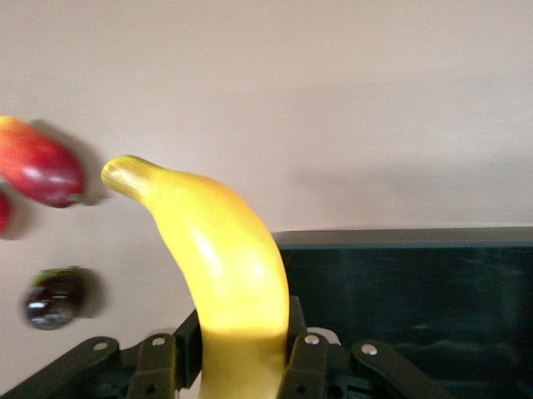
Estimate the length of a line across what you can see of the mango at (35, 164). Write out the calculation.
Actual size ≈ 6.3 cm
Edges: (20, 192), (51, 138)
Size in pixels = √((51 − 20)² + (192 − 138)²) = 62 px
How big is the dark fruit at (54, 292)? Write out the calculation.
Actual size ≈ 6.4 cm
Edges: (51, 270), (60, 328)
Size in pixels = √((60 − 51)² + (328 − 270)²) = 59 px
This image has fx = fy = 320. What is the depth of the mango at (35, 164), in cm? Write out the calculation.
Depth = focal length × actual size / size in pixels = 320 × 6.3 / 62 = 32.5 cm
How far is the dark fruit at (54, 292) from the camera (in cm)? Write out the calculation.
Depth = focal length × actual size / size in pixels = 320 × 6.4 / 59 = 34.7 cm
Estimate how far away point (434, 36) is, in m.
0.309
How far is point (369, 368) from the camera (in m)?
0.102
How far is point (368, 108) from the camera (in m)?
0.323
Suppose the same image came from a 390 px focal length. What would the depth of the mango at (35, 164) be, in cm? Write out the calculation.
Depth = focal length × actual size / size in pixels = 390 × 6.3 / 62 = 39.6 cm
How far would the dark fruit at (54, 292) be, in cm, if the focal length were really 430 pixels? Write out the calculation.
Depth = focal length × actual size / size in pixels = 430 × 6.4 / 59 = 46.6 cm
